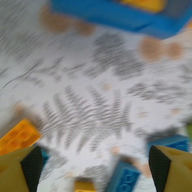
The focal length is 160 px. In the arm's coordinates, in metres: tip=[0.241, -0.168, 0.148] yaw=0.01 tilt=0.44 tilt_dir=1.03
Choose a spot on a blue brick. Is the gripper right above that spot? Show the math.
Blue brick: at (123, 178)
Spot straight below the gripper: (72, 113)
Offset right in the picture ~ 0.070 m
Offset up in the picture ~ -0.097 m
Picture right, in the arm's axes = (cos(yaw), sin(yaw)) = (cos(0.01), sin(0.01)) = (1.000, 0.010)
Picture up, in the arm's axes = (-sin(yaw), cos(yaw)) = (-0.010, 1.000)
Move = offset right * picture right + offset up * picture up = 0.070 * (1.000, 0.010) + (-0.097) * (-0.010, 1.000) = (0.071, -0.096) m
Target = tip + move = (0.241, -0.168) + (0.071, -0.096) = (0.312, -0.264) m
Distance to move = sqrt(0.071**2 + (-0.096)**2) = 0.119 m
Lined up (within 0.02 m)? 0.119 >= 0.02, so no
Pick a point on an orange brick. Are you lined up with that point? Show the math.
Orange brick: at (13, 139)
Spot straight below the gripper: (72, 113)
Offset right in the picture ~ -0.075 m
Offset up in the picture ~ -0.024 m
Picture right, in the arm's axes = (cos(yaw), sin(yaw)) = (cos(0.01), sin(0.01)) = (1.000, 0.010)
Picture up, in the arm's axes = (-sin(yaw), cos(yaw)) = (-0.010, 1.000)
Move = offset right * picture right + offset up * picture up = -0.075 * (1.000, 0.010) + (-0.024) * (-0.010, 1.000) = (-0.075, -0.025) m
Target = tip + move = (0.241, -0.168) + (-0.075, -0.025) = (0.166, -0.193) m
Distance to move = sqrt((-0.075)**2 + (-0.025)**2) = 0.079 m
Lined up (within 0.02 m)? 0.079 >= 0.02, so no
